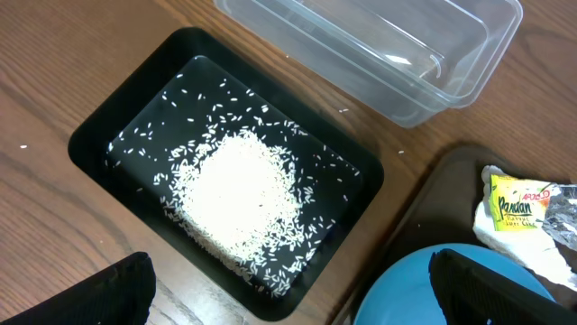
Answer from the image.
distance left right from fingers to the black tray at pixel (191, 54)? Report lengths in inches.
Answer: I need to move sideways to line up with the black tray at pixel (191, 54), and the move is 4.6 in left.
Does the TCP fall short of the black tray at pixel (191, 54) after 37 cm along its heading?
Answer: No.
